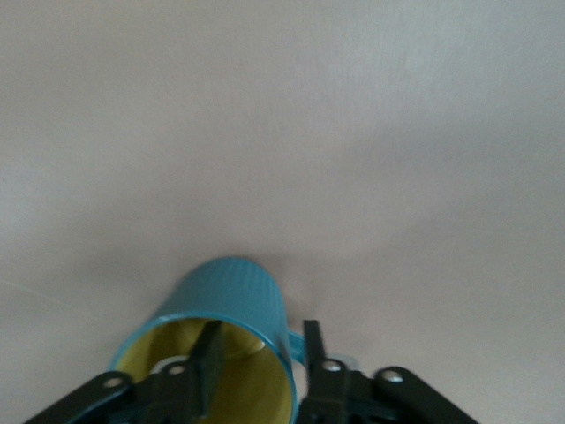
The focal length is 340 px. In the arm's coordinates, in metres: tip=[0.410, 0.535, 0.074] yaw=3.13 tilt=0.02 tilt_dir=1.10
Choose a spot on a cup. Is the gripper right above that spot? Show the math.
Cup: at (230, 286)
Spot straight below the gripper: (268, 287)
Offset right in the image ≈ -0.017 m
Offset up in the image ≈ 0.020 m
Image right, in the arm's axes = (cos(yaw), sin(yaw)) = (cos(3.13), sin(3.13)) = (-1.000, 0.012)
Image up, in the arm's axes = (-sin(yaw), cos(yaw)) = (-0.012, -1.000)
Move = offset right × image right + offset up × image up = -0.017 × (-1.000, 0.012) + 0.020 × (-0.012, -1.000) = (0.017, -0.020) m
Target = tip + move = (0.410, 0.535) + (0.017, -0.020) = (0.427, 0.515) m
Length of the move = √(0.017² + (-0.020)²) = 0.026 m
Lined up (within 0.02 m)? 0.026 ≥ 0.02, so no
